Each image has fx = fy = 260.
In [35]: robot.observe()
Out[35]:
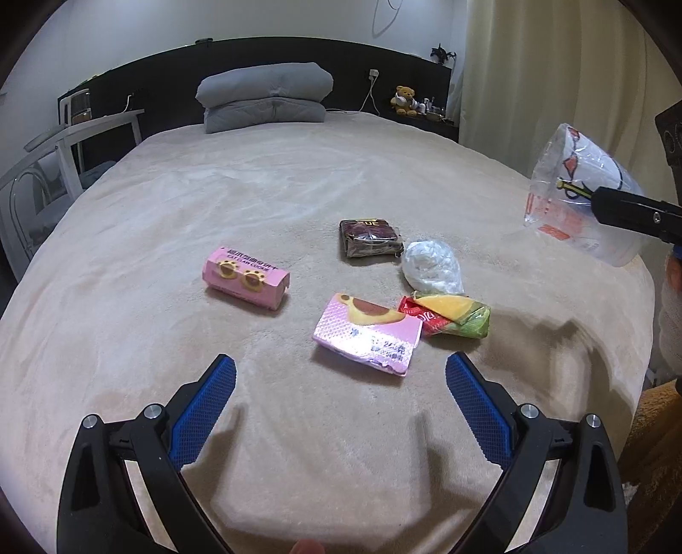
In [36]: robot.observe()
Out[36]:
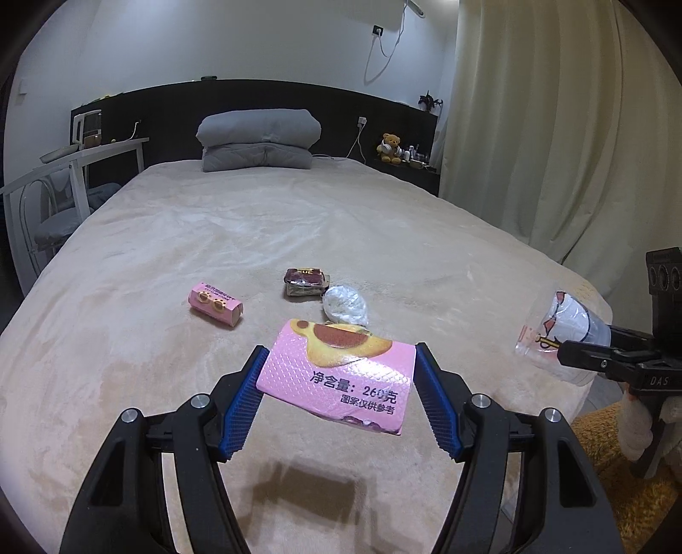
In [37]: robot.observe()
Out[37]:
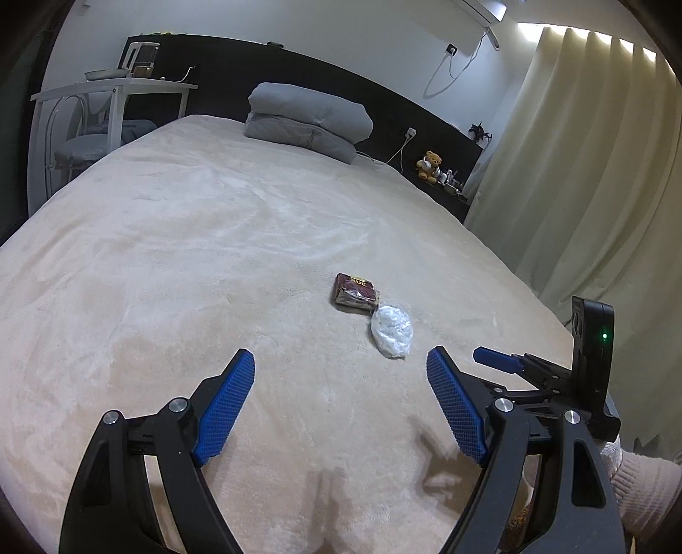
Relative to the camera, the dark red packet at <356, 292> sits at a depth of thirty-two centimetres.
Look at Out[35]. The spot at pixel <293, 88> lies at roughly one hundred one centimetres from the camera.
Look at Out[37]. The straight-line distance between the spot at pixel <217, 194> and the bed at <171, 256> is twenty-two centimetres.
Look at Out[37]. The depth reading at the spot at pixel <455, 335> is thirty-seven centimetres.
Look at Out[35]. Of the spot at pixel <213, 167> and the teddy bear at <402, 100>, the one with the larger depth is the teddy bear at <402, 100>.
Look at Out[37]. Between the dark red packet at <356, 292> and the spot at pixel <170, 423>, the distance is twenty-seven centimetres.
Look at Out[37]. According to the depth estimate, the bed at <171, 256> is twenty-seven centimetres from the camera.
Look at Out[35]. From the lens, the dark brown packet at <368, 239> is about twenty-three centimetres away.
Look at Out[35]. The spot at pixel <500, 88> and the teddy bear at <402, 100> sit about seventy-five centimetres from each other.
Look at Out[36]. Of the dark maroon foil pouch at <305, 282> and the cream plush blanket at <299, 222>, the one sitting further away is the cream plush blanket.
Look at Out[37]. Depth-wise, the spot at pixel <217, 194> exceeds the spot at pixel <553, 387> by twenty-seven centimetres.
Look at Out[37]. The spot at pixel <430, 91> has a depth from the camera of one hundred sixty centimetres.
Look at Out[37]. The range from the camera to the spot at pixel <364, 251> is forty-six centimetres.
